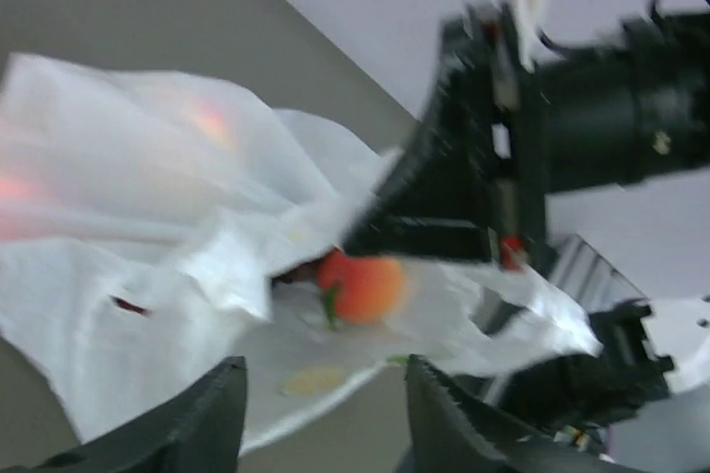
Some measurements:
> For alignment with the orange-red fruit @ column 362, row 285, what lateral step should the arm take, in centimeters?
right by 3.7
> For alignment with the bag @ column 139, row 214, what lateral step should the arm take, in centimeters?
left by 12.4
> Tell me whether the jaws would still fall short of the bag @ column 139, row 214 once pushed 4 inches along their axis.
Yep.
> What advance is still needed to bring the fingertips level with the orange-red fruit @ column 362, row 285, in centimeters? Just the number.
20.8
